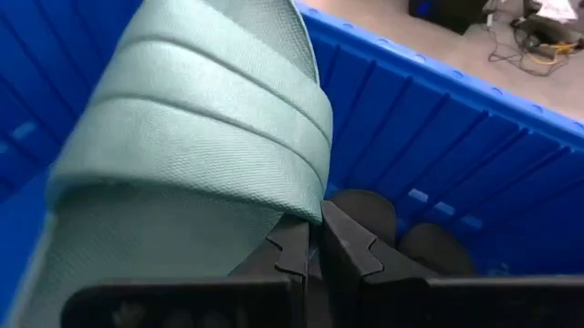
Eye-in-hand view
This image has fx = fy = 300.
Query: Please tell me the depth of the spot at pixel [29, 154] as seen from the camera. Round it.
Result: 32 cm
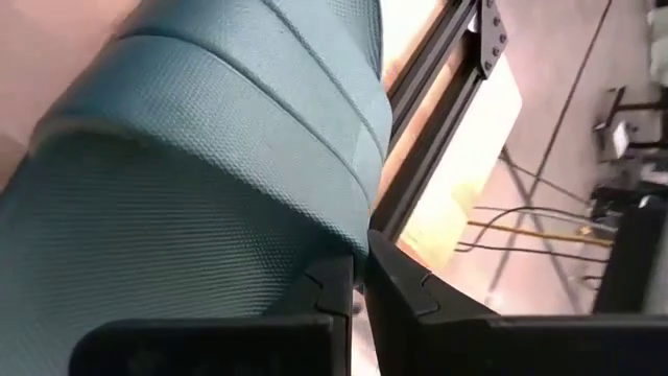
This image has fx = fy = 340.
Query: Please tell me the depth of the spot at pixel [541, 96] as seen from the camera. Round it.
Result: 249 cm
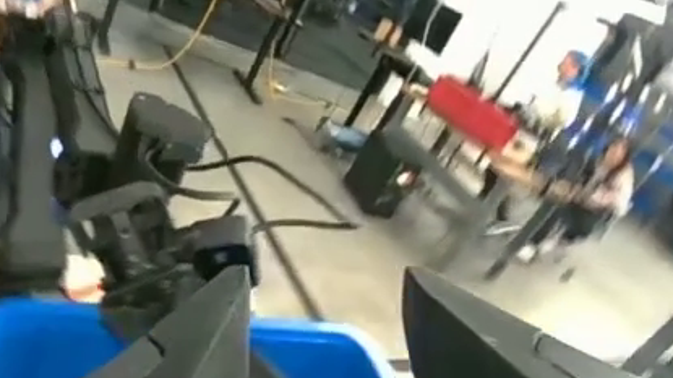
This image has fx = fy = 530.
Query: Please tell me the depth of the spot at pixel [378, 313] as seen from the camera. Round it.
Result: 279 cm
